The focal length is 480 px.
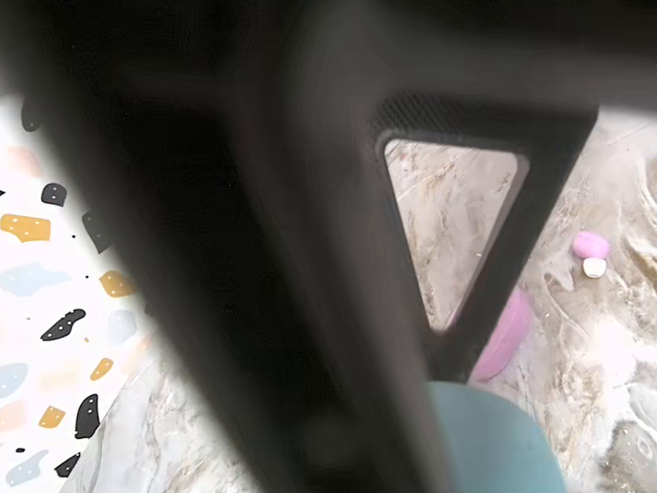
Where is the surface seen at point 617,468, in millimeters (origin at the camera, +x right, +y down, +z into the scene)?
(137, 99, 203)

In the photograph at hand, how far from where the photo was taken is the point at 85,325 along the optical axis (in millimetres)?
595

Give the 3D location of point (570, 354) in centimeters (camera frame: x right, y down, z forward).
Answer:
(13.5, 5.7, 24.4)

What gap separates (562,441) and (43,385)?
54.3 centimetres

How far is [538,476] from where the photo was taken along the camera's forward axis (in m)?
0.067

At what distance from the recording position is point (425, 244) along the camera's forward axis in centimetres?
36.4

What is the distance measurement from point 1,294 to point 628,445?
1.879ft

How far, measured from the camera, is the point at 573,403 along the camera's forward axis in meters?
0.232

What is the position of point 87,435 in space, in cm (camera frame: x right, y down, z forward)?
(-26.1, 20.0, 61.3)

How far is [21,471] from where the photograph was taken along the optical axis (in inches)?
22.93

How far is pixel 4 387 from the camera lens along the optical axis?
22.23 inches

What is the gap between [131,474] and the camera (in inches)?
19.62

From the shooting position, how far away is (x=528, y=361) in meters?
0.261

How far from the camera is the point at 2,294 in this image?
1.813 ft
